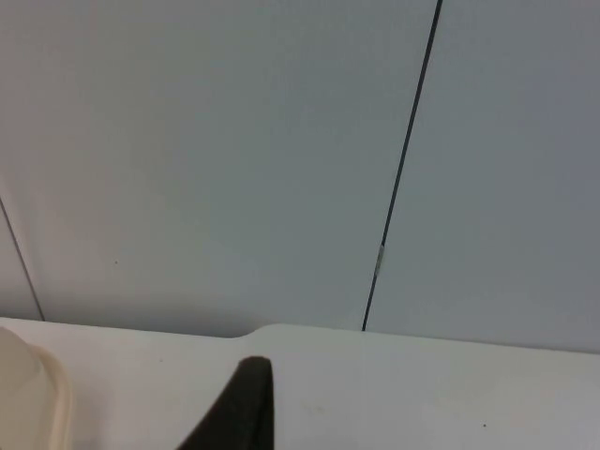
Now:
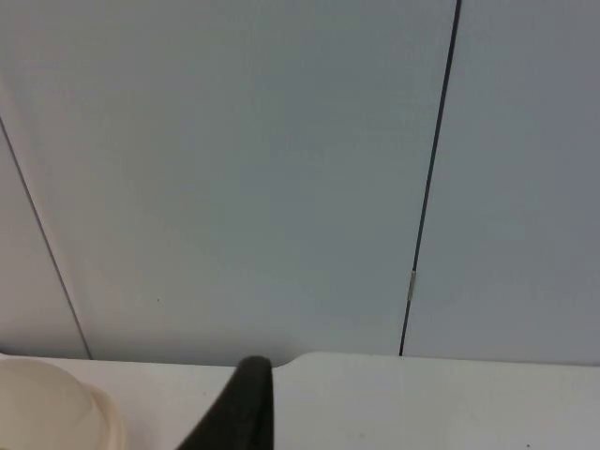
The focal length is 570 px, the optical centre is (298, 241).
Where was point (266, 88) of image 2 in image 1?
[241, 43]
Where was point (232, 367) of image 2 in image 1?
[191, 336]
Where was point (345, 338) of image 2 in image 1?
[308, 311]
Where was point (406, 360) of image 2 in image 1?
[368, 336]
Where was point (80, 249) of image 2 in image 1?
[33, 204]
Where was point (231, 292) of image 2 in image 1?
[193, 258]
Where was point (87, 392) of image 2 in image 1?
[34, 354]
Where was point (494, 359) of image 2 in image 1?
[454, 338]
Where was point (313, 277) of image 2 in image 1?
[279, 247]
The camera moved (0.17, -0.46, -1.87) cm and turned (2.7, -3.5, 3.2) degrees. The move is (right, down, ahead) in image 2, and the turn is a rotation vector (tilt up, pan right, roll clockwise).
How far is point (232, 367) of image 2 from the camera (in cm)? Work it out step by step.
Same point in image 1: (191, 336)
Lens distortion: small
Corrected for the turn = (191, 336) rotated by (-2.7, 3.5, -3.2) degrees = (232, 368)
Parallax in y = 368 - 367 = 1 px, too small to triangulate
Estimated depth ≈ 72.0 cm
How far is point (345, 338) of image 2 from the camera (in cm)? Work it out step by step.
Same point in image 1: (308, 311)
Lens distortion: small
Corrected for the turn = (308, 311) rotated by (-2.7, 3.5, -3.2) degrees = (348, 337)
Parallax in x = 348 - 345 = 3 px, too small to triangulate
Estimated depth ≈ 71.4 cm
